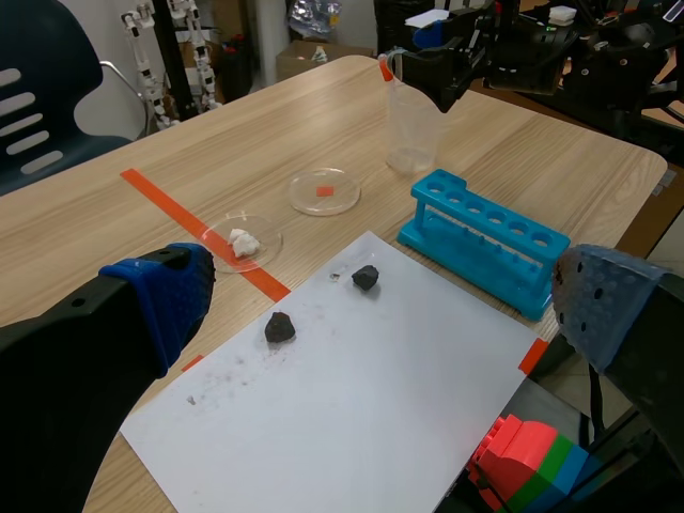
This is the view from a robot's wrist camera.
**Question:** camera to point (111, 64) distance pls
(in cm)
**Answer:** Depth: 158.6 cm.

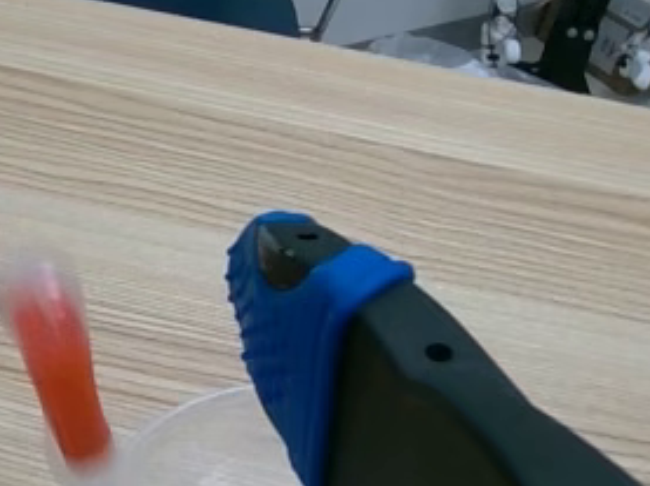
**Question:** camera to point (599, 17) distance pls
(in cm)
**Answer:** Depth: 164.0 cm.

